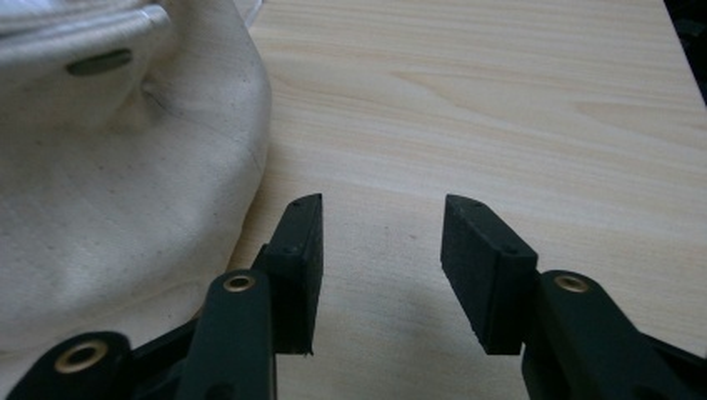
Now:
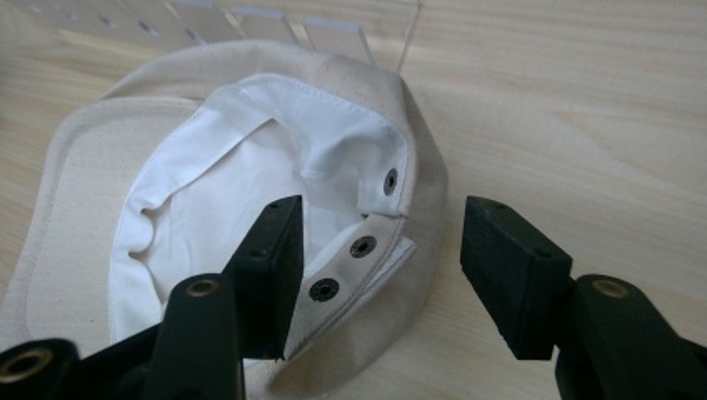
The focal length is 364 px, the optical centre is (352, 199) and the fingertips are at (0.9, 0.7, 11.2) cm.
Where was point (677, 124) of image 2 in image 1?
[501, 79]
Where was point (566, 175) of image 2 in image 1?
[411, 120]
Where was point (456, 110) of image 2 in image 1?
[295, 73]
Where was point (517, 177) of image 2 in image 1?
[362, 124]
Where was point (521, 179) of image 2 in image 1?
[366, 126]
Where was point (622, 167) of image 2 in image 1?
[462, 111]
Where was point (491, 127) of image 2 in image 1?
[331, 85]
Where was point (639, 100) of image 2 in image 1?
[465, 63]
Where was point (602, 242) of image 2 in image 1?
[458, 177]
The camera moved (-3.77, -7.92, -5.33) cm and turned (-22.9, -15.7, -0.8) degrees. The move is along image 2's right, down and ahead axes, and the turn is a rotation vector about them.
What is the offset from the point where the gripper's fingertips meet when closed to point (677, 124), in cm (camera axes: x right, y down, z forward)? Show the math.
Same point in image 1: (501, 79)
Lens distortion: small
Corrected for the turn = (501, 79) rotated by (22.9, 15.7, 0.8) degrees = (714, -169)
Parallax in y = -169 - 124 = -293 px
Pixels from centre = -169 - 199 = -368 px
Depth = (focal length · move down - pixels from centre · move ahead) / parallax = (364 · (-7.92) - (-368) · (-5.33)) / (-293) = (-2882.88 - 1961.44) / (-293) = -4844.32 / (-293) = 16.5 cm
Right of the camera ≈ 14.9 cm
Down from the camera ≈ -3.5 cm
Offset = (right, down, depth) - fingertips = (14.9, -3.5, 16.5) - (0.9, 0.7, 11.2) = (14.0, -4.2, 5.3) cm
Would closing now pinch that exact spot? no
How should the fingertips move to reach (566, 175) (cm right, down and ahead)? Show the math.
Same point in image 1: (411, 120)
Lens distortion: small
Corrected for the turn = (411, 120) rotated by (22.9, 15.7, 0.8) degrees = (550, -75)
Parallax in y = -75 - 175 = -250 px
Pixels from centre = -75 - 199 = -274 px
Depth = (focal length · move down - pixels from centre · move ahead) / parallax = (364 · (-7.92) - (-274) · (-5.33)) / (-250) = (-2882.88 - 1460.42) / (-250) = -4343.3 / (-250) = 17.4 cm
Right of the camera = (x - centre x) · depth / focal length = (566 - 352) · 17.4 / 364 = 10.2 cm
Down from the camera = (y - centre y) · depth / focal length = (175 - 199) · 17.4 / 364 = -1.1 cm
Offset = (right, down, depth) - fingertips = (10.2, -1.1, 17.4) - (0.9, 0.7, 11.2) = (9.3, -1.8, 6.2) cm
Would closing now pinch that exact spot? no
